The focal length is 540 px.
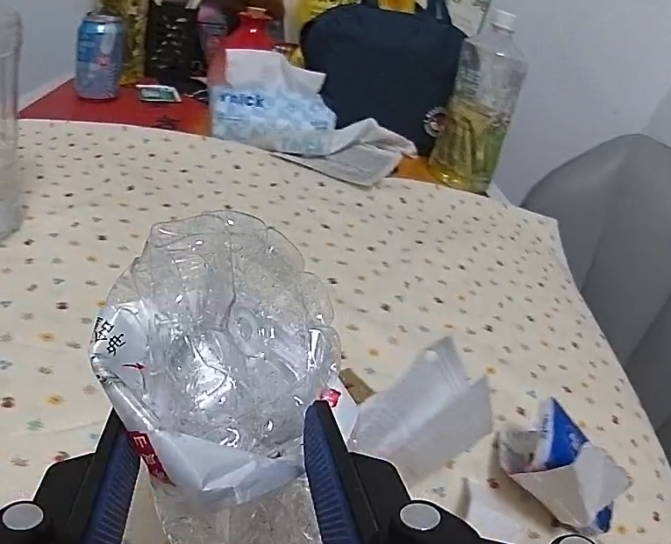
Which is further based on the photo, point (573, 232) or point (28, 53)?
point (28, 53)

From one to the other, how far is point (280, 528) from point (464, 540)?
0.174ft

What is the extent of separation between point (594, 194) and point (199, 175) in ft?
1.749

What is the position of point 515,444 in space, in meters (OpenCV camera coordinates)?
(0.110, 0.099, 0.297)

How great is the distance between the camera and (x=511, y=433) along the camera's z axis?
1.042ft

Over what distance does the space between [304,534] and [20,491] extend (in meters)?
0.157

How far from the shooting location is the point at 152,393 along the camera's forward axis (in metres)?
0.104

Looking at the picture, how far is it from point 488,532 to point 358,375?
4.95 inches

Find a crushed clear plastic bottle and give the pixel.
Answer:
(218, 367)

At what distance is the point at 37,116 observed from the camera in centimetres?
57.9

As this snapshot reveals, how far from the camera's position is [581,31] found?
3.191 feet

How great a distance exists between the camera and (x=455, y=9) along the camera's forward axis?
884 millimetres

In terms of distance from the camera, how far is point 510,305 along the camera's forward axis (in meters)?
0.453

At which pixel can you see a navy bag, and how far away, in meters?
[380,71], 0.674 meters

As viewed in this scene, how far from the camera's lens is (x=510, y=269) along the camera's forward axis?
1.689 ft

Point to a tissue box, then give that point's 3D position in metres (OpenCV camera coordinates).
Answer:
[270,110], at (-0.068, -0.180, 0.581)

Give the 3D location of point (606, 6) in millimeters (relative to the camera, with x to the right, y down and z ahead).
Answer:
(606, -547, 943)

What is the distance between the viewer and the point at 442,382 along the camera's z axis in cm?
20.1

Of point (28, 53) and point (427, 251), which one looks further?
point (28, 53)

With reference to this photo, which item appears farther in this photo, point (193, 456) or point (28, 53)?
point (28, 53)
